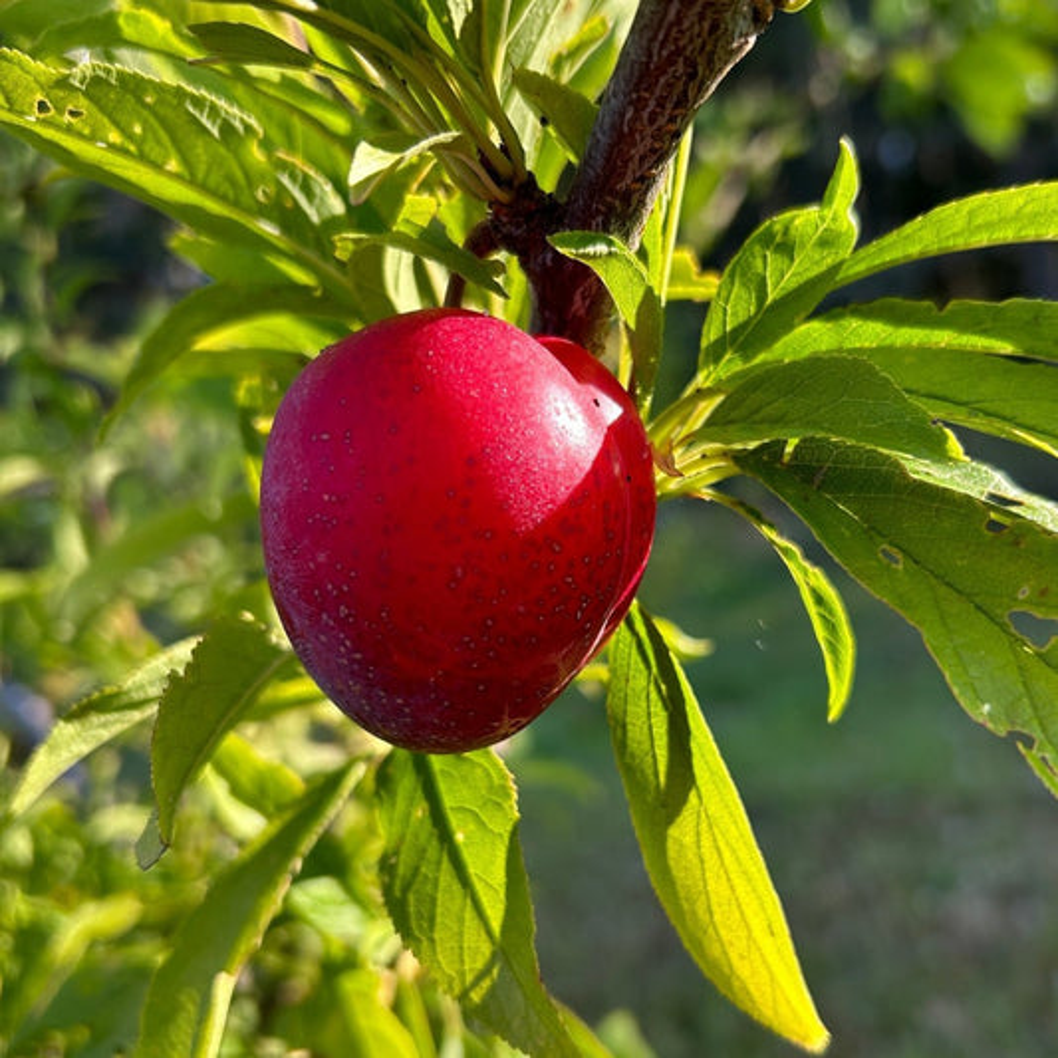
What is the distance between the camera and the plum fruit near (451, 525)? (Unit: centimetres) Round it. 21 cm
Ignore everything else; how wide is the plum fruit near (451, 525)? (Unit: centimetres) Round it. 5 cm
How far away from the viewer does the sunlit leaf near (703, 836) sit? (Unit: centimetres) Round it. 25 cm
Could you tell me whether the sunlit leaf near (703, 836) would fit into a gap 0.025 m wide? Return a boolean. true
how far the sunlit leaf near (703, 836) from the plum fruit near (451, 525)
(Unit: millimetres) 68 mm
